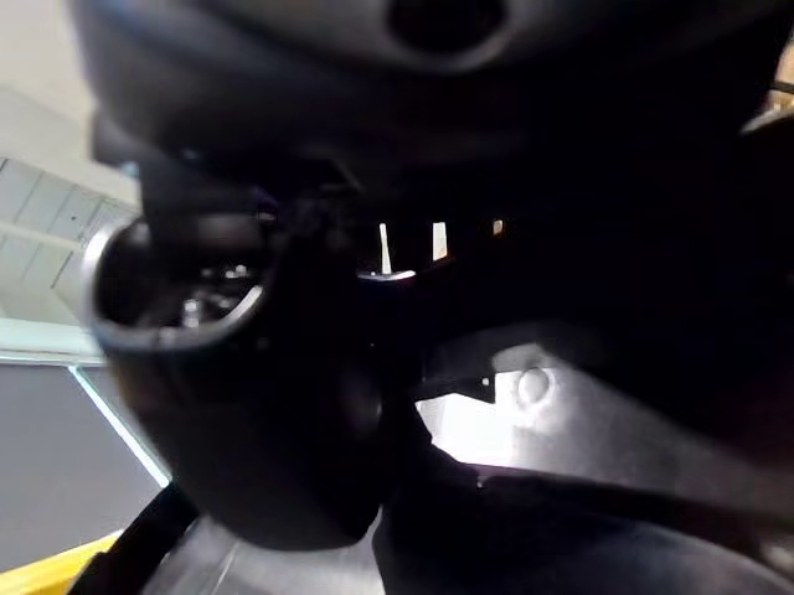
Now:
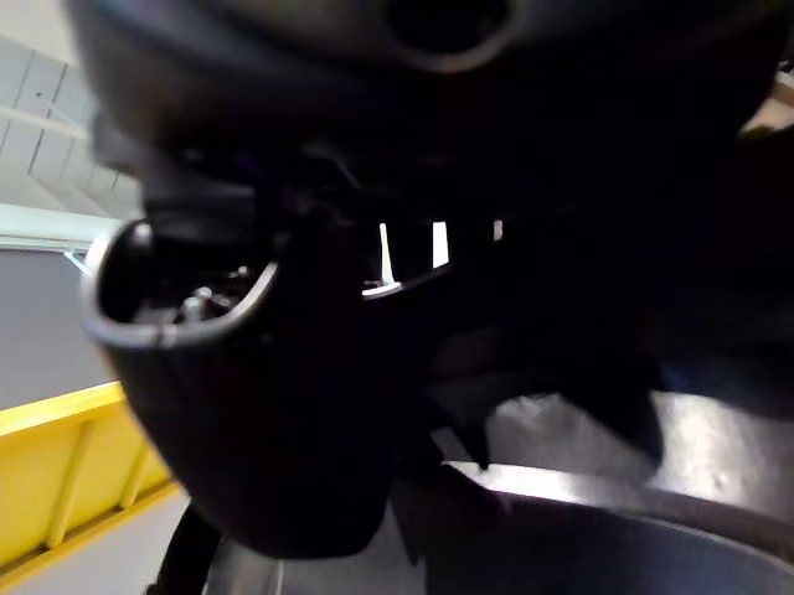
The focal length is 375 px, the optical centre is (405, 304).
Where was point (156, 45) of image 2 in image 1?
on the gripper
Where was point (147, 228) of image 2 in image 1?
on the gripper
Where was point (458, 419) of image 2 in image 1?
moved
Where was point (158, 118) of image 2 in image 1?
on the gripper
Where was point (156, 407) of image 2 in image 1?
on the gripper
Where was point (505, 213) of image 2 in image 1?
on the gripper
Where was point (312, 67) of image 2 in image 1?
on the gripper
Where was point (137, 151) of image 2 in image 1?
on the gripper
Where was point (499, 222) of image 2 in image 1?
on the gripper
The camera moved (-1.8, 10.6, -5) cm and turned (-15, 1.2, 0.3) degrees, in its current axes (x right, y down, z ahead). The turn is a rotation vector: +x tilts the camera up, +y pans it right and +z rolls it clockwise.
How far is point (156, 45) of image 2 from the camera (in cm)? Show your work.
Match in image 1: it moves with the camera, so can't triangulate
Depth by eye: about 4.8 cm
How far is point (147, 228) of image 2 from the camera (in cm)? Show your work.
Match in image 1: it moves with the camera, so can't triangulate
Depth by eye: about 6.5 cm
